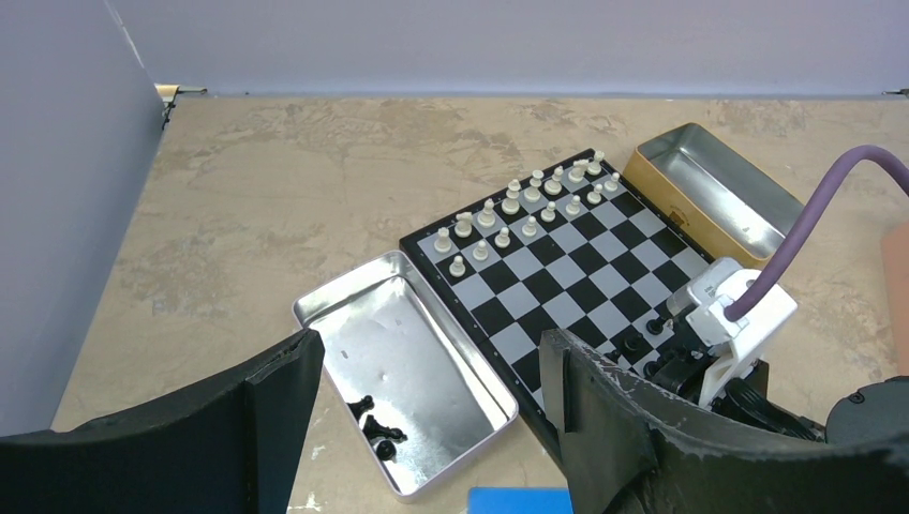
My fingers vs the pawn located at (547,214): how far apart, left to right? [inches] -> Right 4.1 in
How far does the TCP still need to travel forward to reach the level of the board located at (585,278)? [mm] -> Approx. 225 mm
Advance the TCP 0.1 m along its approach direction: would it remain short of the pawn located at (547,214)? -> Yep
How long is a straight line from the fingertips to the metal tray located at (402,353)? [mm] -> Approx. 293 mm
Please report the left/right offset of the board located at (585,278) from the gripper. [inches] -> Right 5.3 in
